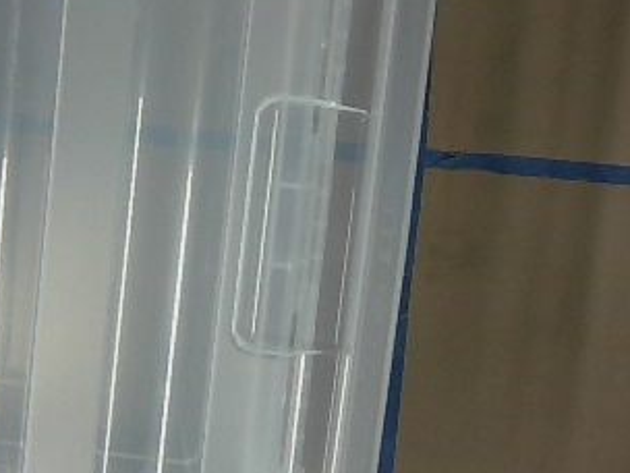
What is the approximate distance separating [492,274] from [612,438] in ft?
0.35

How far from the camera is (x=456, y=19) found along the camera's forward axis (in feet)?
1.58

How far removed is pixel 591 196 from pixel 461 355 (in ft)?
0.35

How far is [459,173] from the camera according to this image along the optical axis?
1.609 feet

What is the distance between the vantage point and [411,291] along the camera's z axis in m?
0.50

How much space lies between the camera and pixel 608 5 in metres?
0.48

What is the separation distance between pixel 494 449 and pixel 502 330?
64 mm

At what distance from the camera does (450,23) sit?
0.48m

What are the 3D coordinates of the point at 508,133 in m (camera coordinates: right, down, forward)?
(0.099, -0.052, 0.487)

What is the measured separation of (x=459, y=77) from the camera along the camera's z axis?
1.589 ft

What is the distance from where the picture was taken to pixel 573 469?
50.9 cm

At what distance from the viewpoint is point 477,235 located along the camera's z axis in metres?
0.49

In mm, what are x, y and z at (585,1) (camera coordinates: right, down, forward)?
(135, -118, 477)

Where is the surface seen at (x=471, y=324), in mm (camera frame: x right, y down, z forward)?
(81, 46, 501)

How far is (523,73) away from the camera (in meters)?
0.48
